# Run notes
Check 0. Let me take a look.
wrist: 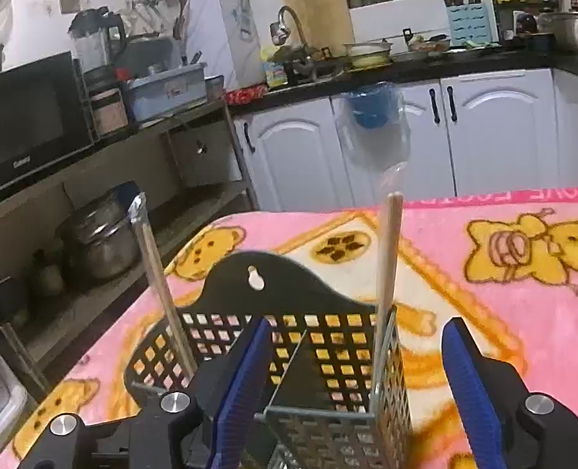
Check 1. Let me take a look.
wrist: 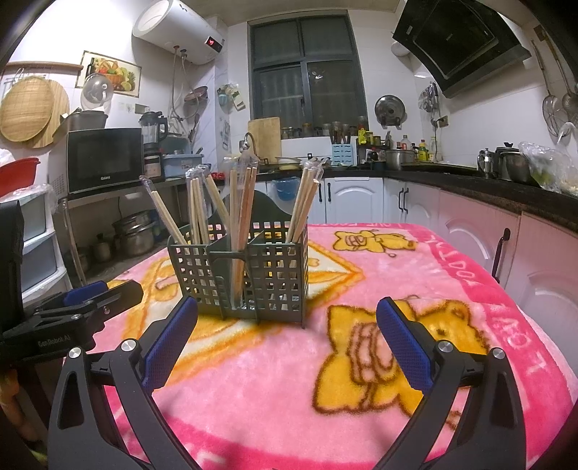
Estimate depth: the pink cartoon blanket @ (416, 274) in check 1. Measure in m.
Approximately 0.34 meters.
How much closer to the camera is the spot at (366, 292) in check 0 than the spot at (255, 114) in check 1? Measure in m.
1.55 meters.
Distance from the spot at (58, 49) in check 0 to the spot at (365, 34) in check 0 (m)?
Approximately 1.38 meters.
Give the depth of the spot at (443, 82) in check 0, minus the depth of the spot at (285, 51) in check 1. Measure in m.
-0.56 meters.
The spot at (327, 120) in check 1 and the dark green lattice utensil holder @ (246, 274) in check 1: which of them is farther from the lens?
The spot at (327, 120) in check 1.
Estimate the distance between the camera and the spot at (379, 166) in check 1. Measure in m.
Approximately 1.57 meters.
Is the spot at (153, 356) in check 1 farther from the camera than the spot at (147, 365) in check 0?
No.
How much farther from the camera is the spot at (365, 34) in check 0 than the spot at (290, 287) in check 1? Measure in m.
1.47 meters.
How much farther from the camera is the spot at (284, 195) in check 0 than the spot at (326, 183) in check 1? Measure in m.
0.23 meters.
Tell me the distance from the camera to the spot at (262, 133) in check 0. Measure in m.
Approximately 1.58 meters.
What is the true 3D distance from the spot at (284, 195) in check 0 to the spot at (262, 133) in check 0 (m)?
Approximately 0.28 meters.
